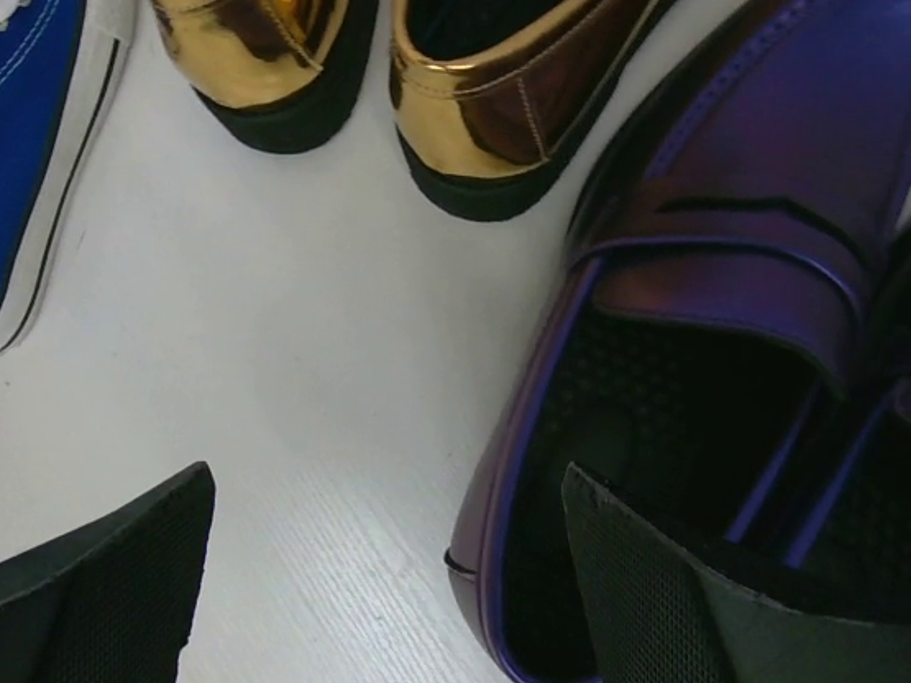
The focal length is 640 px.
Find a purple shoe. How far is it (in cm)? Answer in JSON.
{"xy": [700, 343], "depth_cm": 23.3}
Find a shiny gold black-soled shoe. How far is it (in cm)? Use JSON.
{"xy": [273, 61], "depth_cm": 23.8}
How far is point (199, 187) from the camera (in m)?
0.304
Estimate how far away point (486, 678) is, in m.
0.280
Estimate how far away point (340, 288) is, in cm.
29.1
